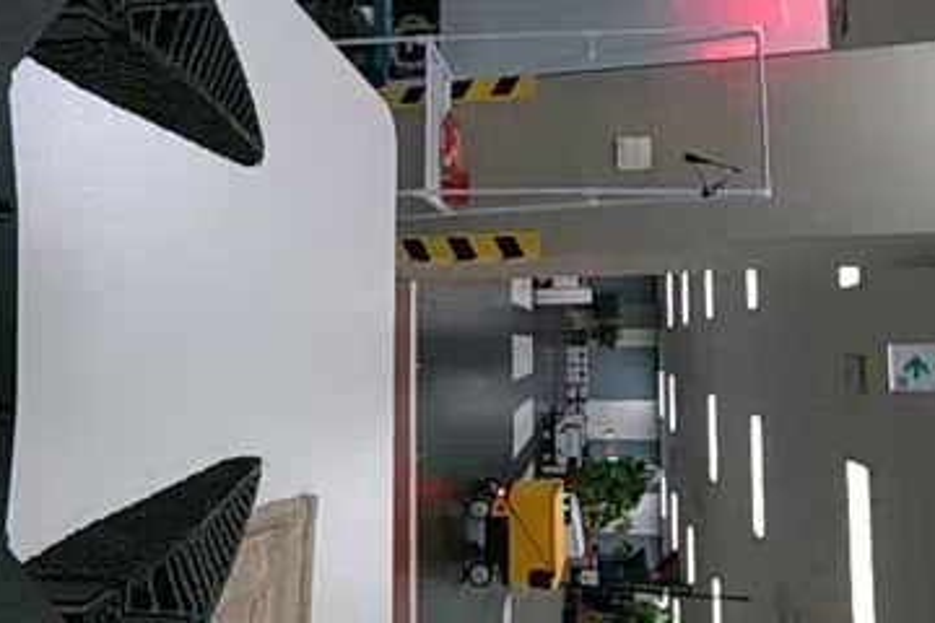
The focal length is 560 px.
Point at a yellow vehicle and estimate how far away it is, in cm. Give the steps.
Position in the image: (528, 512)
Endpoints: (523, 481), (523, 587)
Apparent span = 587 - 481 = 106 px
Physical span ≈ 77.1 cm
Depth = focal length × physical span / apparent span = 560 × 77.1 / 106 = 407.3 cm
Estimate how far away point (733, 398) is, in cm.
719.7
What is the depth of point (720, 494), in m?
8.056
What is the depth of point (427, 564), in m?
3.523
